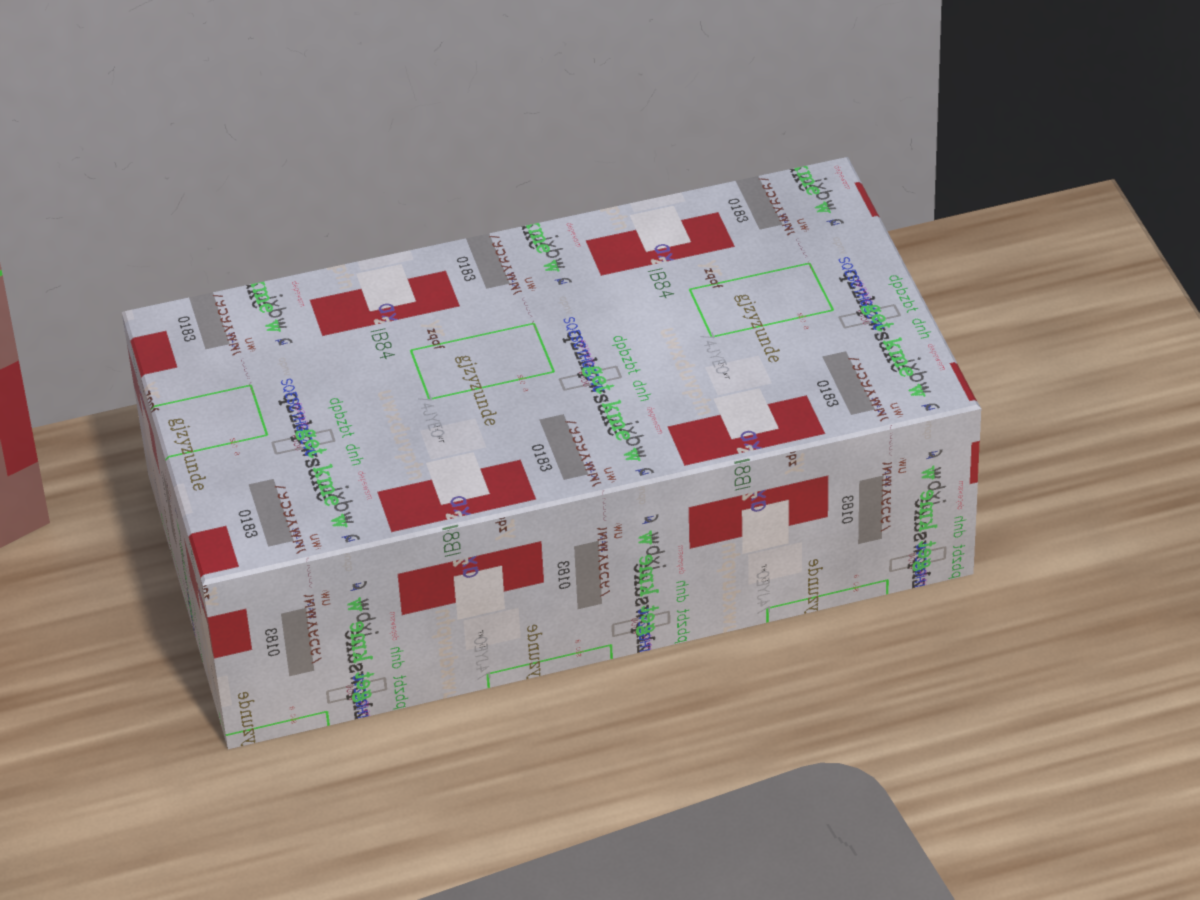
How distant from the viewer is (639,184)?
1.18m

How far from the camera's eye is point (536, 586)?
0.87 m

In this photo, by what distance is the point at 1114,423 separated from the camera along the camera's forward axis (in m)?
0.95

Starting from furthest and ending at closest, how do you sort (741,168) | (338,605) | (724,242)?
1. (741,168)
2. (724,242)
3. (338,605)

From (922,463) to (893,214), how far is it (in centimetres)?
34.7

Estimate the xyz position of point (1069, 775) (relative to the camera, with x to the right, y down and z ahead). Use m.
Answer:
(0.107, 0.074, 0.868)

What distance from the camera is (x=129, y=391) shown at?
1173 mm

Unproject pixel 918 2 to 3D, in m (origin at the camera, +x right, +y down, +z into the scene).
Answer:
(0.097, -0.137, 1.163)

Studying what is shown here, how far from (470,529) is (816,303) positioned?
10.7 cm

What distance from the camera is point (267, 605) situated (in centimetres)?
85.3

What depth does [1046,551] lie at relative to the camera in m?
0.92

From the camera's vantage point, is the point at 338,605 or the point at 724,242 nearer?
the point at 338,605

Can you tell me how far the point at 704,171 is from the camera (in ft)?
3.88

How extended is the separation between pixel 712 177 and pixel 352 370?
316mm

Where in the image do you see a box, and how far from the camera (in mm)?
[551, 447], 870 mm

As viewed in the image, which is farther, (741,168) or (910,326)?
(741,168)

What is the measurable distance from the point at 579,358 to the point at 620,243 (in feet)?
0.14

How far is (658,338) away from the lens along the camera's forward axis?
0.90 metres
